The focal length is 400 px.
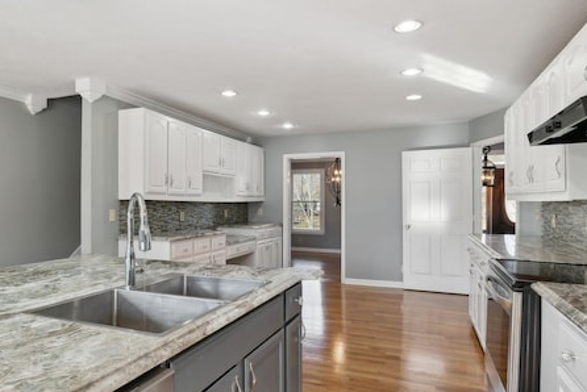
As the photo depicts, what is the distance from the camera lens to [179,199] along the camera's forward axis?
4.33m

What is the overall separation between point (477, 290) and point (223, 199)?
3141 millimetres

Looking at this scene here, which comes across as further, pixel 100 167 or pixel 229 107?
pixel 229 107

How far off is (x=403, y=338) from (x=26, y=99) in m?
4.40

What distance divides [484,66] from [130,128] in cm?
313

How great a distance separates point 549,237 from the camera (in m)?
3.81

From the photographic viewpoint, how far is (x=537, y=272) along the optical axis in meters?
2.04

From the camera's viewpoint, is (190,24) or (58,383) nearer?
(58,383)

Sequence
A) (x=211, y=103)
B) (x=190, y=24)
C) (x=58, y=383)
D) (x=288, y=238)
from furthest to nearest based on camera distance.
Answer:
(x=288, y=238) > (x=211, y=103) > (x=190, y=24) > (x=58, y=383)

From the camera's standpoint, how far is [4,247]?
3.70 meters

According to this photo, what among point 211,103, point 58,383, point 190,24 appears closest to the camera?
point 58,383

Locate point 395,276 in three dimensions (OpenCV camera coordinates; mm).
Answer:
(1439, 1178, 5987)

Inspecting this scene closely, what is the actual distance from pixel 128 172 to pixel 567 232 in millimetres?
3830

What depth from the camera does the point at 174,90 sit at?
12.6 ft

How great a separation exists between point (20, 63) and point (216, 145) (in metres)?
2.44

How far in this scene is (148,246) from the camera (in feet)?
5.19

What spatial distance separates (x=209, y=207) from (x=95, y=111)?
2498 millimetres

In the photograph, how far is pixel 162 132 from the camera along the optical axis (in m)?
4.01

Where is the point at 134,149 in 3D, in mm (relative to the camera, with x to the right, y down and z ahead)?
(-1551, -455, 3747)

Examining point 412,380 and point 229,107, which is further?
point 229,107

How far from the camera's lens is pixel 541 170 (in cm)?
287

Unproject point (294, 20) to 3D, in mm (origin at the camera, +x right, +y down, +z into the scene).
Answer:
(-10, -1058, 2462)

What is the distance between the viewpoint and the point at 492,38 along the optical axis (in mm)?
2861
